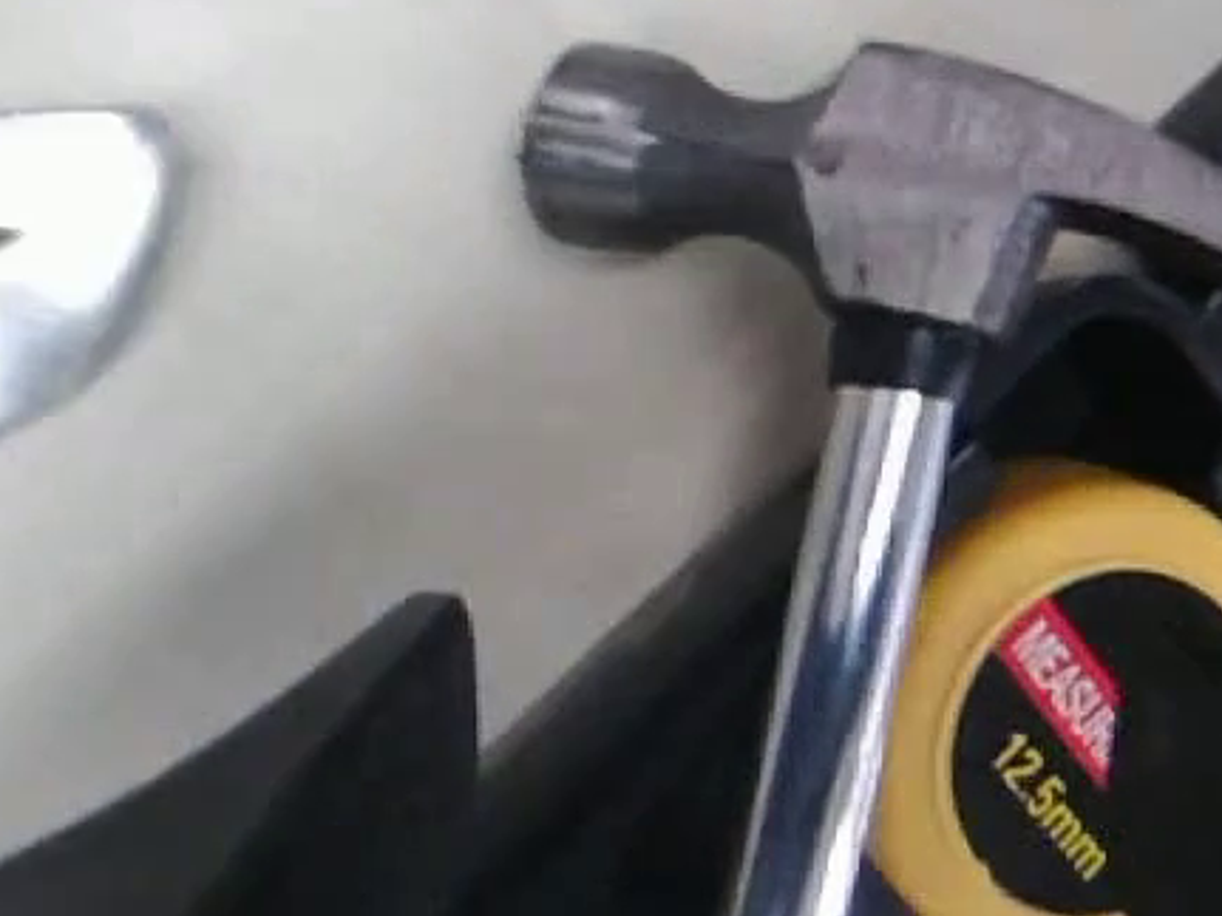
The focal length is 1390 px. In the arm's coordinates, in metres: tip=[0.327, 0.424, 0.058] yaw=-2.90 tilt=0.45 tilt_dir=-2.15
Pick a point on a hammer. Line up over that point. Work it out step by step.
Hammer: at (954, 205)
Where the gripper would land: (651, 640)
Error right in the image: about 0.018 m
Error up in the image: about 0.048 m
Image right, in the arm's axes = (cos(yaw), sin(yaw)) = (cos(-2.90), sin(-2.90)) = (-0.971, -0.239)
Image up, in the arm's axes = (-sin(yaw), cos(yaw)) = (0.239, -0.971)
Move = error right * image right + error up * image up = 0.018 * (-0.971, -0.239) + 0.048 * (0.239, -0.971) = (-0.006, -0.051) m
New position = tip + move = (0.327, 0.424) + (-0.006, -0.051) = (0.321, 0.373) m
Distance to move = sqrt((-0.006)^2 + (-0.051)^2) = 0.051 m
Already lined up (within 0.02 m)? 0.051 >= 0.02, so no
